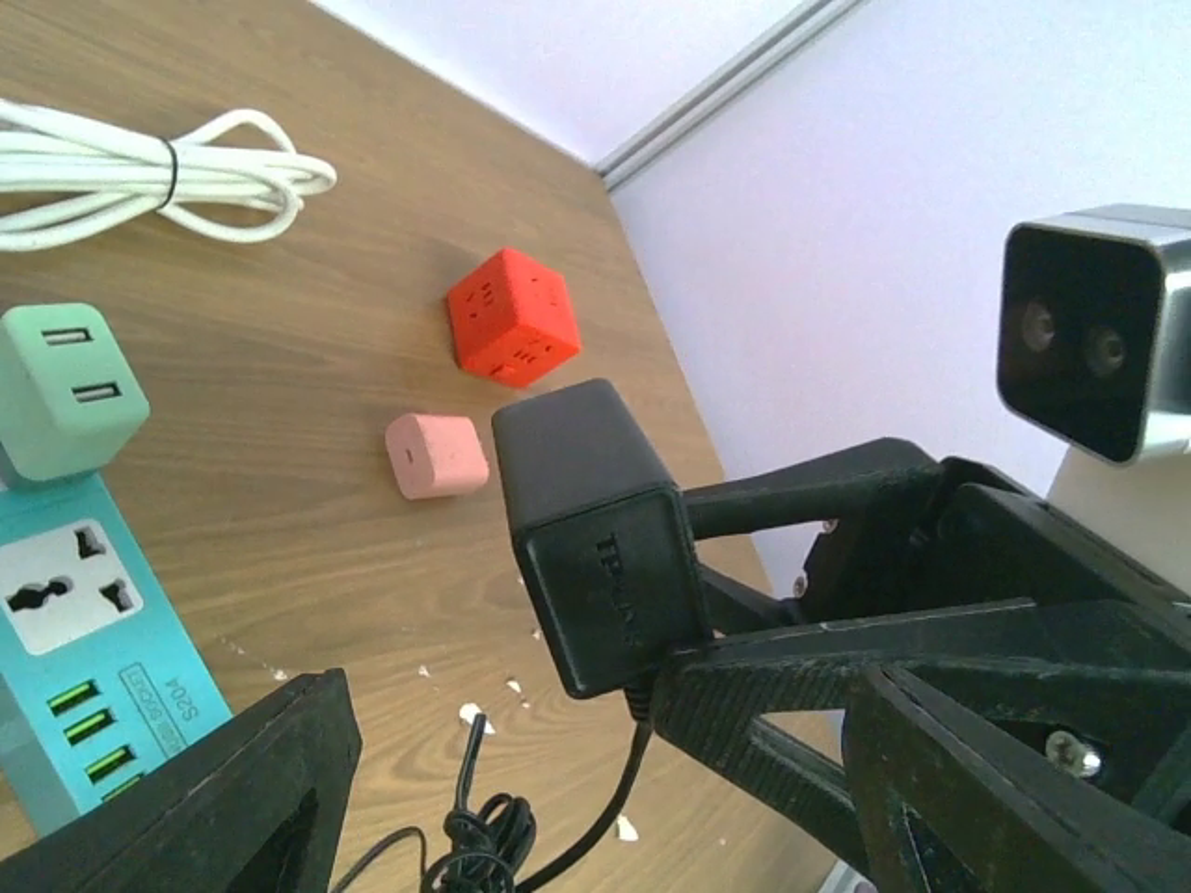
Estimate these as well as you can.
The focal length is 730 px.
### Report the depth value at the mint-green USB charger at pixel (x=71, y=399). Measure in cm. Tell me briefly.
Looks like 19.7cm.

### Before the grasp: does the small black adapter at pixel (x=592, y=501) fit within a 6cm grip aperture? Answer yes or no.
Yes.

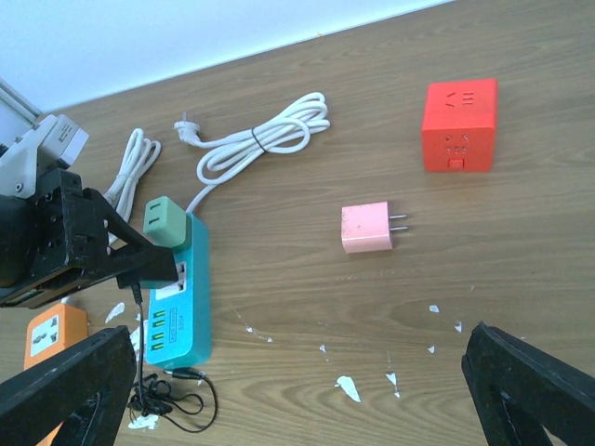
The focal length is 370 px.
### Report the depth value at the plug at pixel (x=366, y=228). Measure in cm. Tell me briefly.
Looks like 31.8cm.

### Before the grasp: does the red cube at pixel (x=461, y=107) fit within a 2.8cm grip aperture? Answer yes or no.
No.

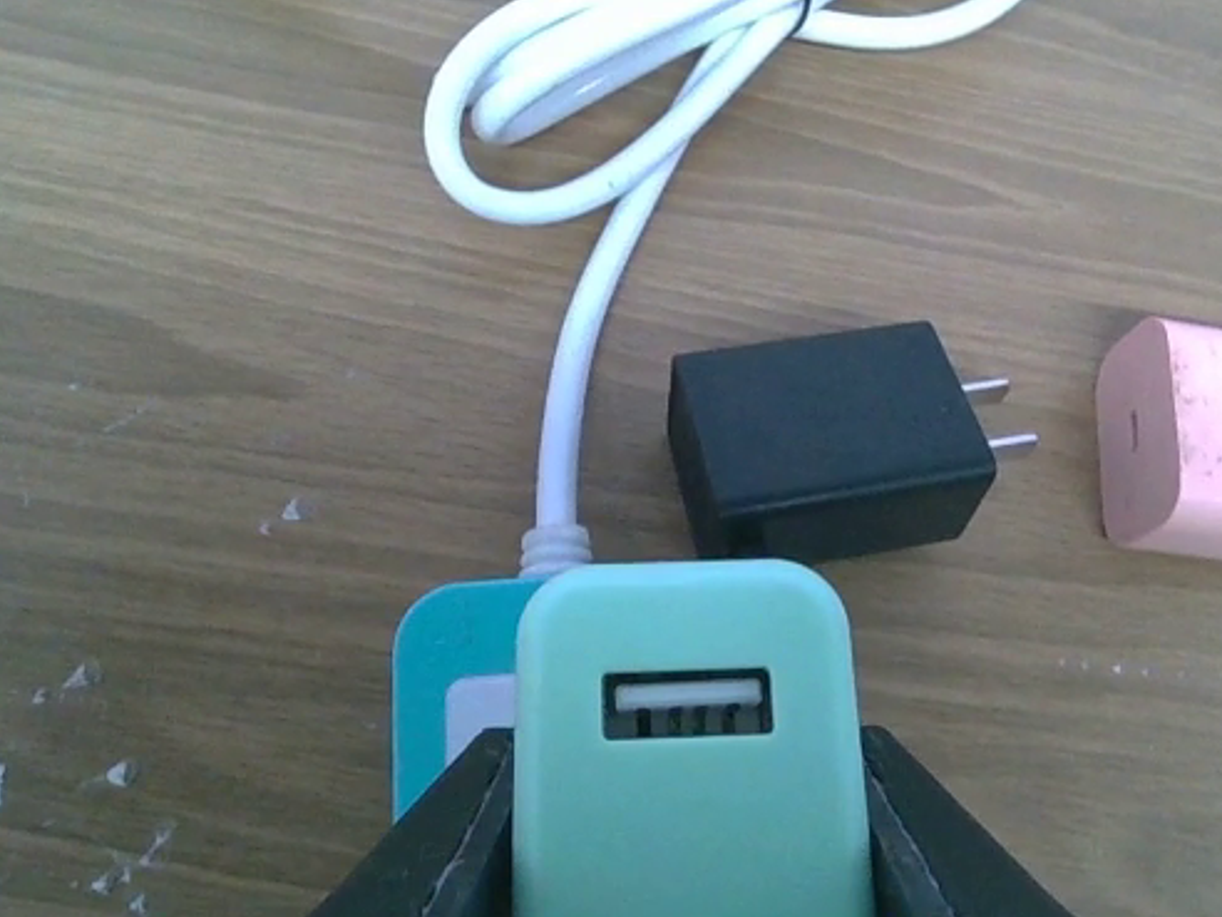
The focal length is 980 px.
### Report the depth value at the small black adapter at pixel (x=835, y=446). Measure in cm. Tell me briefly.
Looks like 16.0cm.

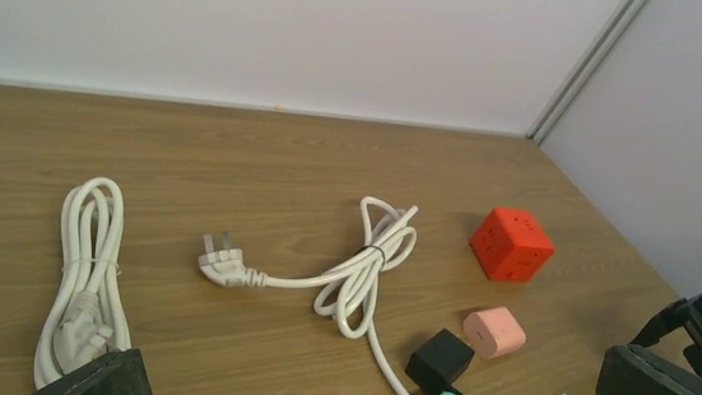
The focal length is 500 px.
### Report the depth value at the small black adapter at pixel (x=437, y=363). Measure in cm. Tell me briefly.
Looks like 40.2cm.

